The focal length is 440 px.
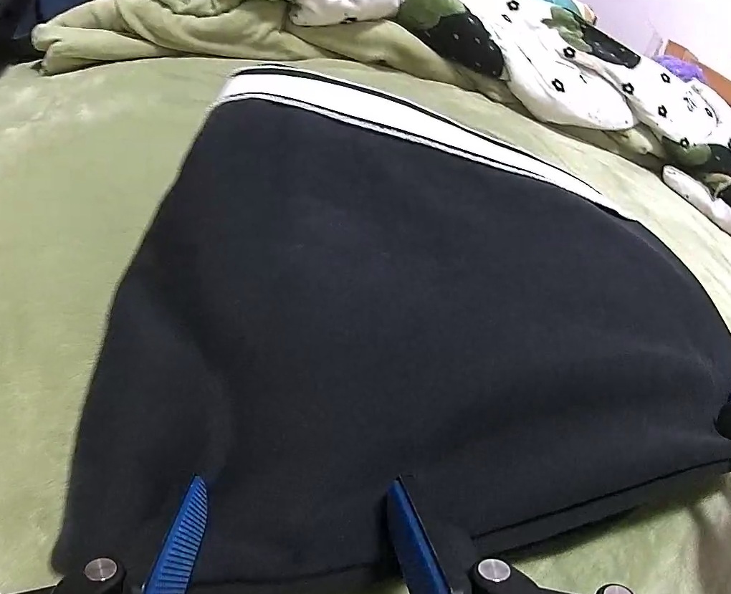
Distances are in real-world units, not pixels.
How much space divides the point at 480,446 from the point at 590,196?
0.761ft

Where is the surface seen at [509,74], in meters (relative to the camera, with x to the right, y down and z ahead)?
(0.255, -0.387, 0.662)

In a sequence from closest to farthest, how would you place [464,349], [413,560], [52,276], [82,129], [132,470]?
[413,560]
[132,470]
[464,349]
[52,276]
[82,129]

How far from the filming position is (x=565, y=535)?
14.7 cm

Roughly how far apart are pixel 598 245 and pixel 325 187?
16.0 cm

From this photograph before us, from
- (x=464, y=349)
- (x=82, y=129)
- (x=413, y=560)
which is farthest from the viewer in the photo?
(x=82, y=129)

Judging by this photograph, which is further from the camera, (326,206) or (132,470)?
(326,206)

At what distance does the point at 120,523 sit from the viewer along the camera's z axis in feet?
0.334

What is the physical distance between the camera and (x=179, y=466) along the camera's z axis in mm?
118

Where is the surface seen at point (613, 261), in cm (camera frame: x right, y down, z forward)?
(14.4, -2.6, 22.8)

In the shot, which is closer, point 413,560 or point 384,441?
point 413,560

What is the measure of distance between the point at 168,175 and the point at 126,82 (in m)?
0.310

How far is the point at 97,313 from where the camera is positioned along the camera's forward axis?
176mm

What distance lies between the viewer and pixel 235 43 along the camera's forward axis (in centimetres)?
57.8

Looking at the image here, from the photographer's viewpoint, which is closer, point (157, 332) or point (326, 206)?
point (157, 332)

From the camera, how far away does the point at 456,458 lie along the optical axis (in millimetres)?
140

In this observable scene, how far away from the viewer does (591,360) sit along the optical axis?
0.170 m

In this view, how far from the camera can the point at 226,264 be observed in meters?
0.164

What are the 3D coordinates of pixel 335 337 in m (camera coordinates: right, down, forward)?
(-0.011, 0.014, 0.157)

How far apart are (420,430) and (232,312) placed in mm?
78

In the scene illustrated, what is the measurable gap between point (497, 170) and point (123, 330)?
22.6cm

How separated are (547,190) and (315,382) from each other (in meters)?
0.204

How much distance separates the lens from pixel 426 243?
0.202 meters
